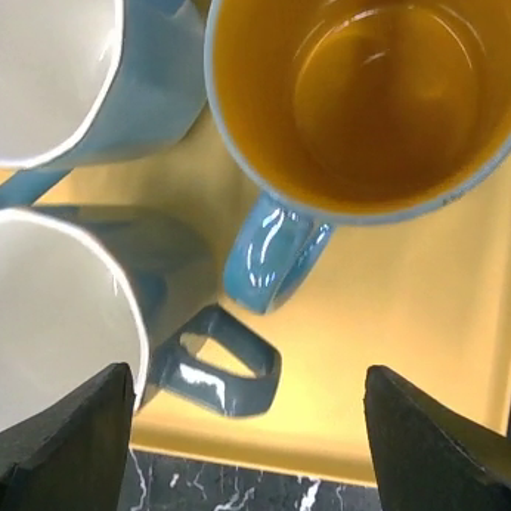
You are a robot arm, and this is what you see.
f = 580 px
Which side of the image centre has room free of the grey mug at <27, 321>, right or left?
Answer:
right
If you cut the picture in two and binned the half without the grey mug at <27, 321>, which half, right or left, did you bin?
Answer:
right
